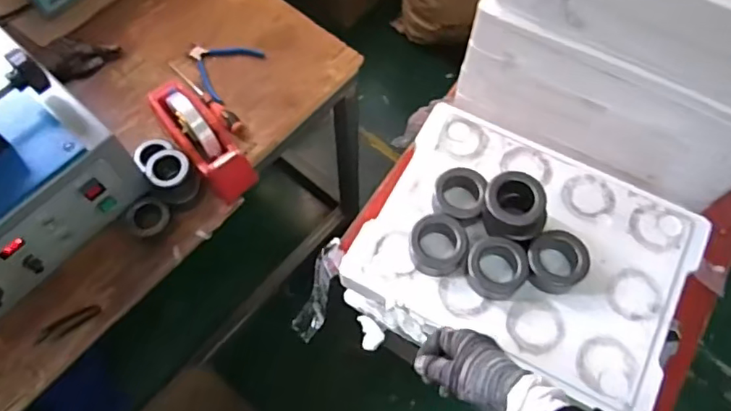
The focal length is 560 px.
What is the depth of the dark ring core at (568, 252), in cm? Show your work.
Opposite edges: (558, 230), (558, 294)
Physical size across the view ≈ 7.6 cm
Size in pixels = 294 - 230 = 64 px
Distance from the camera = focal length * physical size / size in pixels = 560 * 7.6 / 64 = 66.5 cm
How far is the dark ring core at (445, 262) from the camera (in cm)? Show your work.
Opposite edges: (438, 213), (438, 276)
Physical size across the view ≈ 7.6 cm
Size in pixels = 276 - 213 = 63 px
Distance from the camera = focal length * physical size / size in pixels = 560 * 7.6 / 63 = 67.6 cm
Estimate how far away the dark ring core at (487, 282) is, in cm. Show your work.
Opposite edges: (498, 237), (498, 300)
Physical size across the view ≈ 7.4 cm
Size in pixels = 300 - 237 = 63 px
Distance from the camera = focal length * physical size / size in pixels = 560 * 7.4 / 63 = 65.8 cm
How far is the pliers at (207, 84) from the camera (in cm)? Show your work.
Opposite edges: (188, 56), (266, 56)
Physical size across the view ≈ 14.6 cm
Size in pixels = 266 - 188 = 78 px
Distance from the camera = focal length * physical size / size in pixels = 560 * 14.6 / 78 = 104.8 cm
